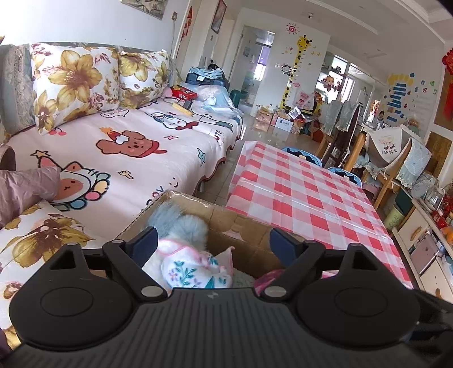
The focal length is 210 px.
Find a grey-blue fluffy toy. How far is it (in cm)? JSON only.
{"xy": [181, 224], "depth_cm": 24.2}
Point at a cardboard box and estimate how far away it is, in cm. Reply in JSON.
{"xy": [241, 224], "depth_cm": 26.5}
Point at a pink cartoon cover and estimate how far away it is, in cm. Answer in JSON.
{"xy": [127, 153], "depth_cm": 72.0}
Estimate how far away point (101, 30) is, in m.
0.899
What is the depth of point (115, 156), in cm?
67.4
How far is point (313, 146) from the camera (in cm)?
341.1
